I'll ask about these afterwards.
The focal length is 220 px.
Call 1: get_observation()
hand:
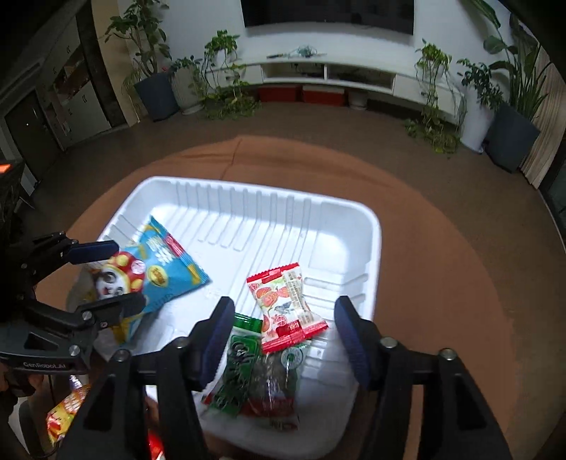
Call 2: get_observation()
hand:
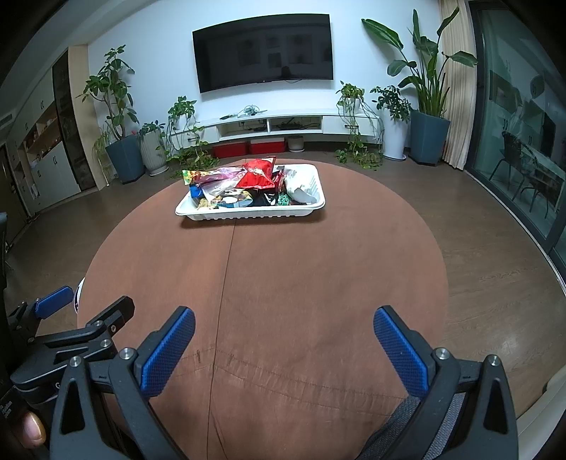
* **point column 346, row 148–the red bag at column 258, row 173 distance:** 1867 mm
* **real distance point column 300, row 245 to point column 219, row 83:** 2179 mm
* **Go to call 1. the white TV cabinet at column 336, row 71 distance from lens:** 1228 mm
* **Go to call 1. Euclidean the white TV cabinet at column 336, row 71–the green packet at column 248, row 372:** 1841 mm
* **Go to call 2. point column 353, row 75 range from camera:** 1528 mm
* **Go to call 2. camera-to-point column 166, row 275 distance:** 291 mm
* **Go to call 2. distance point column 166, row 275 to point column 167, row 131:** 2146 mm
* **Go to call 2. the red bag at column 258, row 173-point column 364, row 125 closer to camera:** The red bag at column 258, row 173
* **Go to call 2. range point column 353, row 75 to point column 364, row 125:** 580 mm
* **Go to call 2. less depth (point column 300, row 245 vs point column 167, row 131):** Point column 300, row 245
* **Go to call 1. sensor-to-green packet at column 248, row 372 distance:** 127 mm
